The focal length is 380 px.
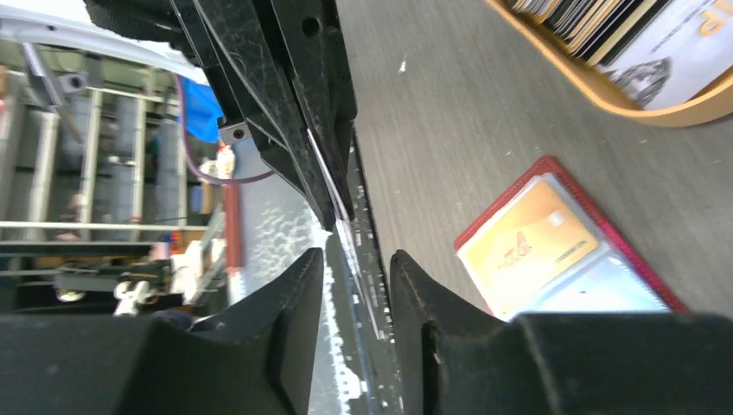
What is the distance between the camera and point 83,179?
3518 millimetres

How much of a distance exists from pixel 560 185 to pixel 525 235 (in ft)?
0.13

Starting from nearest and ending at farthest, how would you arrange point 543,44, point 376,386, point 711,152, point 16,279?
1. point 711,152
2. point 543,44
3. point 376,386
4. point 16,279

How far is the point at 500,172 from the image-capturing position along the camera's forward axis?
0.28 m

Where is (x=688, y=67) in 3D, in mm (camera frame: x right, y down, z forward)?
(159, -71, 180)

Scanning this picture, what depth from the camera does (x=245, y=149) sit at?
82.7 centimetres

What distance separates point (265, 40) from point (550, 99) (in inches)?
7.64

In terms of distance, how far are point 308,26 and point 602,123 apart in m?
0.18

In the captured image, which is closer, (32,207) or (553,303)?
(553,303)

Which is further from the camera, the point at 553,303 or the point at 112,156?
the point at 112,156

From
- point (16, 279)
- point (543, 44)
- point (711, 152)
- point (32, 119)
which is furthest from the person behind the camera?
point (32, 119)

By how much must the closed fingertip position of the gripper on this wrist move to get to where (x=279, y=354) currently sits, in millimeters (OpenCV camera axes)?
(-14, 11, -73)

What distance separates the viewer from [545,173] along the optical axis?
24.5 centimetres

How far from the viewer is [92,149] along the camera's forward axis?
141.25 inches

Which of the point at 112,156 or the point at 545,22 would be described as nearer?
the point at 545,22

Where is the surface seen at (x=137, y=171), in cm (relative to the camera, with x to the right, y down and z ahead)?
(-224.4, -40.6, 371.8)

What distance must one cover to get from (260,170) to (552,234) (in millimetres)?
599

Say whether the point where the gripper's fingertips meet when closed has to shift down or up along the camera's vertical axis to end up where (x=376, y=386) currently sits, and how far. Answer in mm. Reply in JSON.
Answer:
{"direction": "down", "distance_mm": 166}

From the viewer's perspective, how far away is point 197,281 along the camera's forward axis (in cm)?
103.5

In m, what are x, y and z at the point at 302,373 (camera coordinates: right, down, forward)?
(-0.017, 0.046, 0.105)

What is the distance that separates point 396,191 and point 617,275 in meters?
0.22

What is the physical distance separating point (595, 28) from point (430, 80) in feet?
0.53

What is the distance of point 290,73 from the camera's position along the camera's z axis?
0.16 m

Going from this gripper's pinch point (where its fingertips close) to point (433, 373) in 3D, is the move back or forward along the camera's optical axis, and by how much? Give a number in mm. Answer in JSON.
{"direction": "back", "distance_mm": 82}

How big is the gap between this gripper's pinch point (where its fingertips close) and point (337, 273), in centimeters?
32.6

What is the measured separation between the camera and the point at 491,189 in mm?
288

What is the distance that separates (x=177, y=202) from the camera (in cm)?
384.9
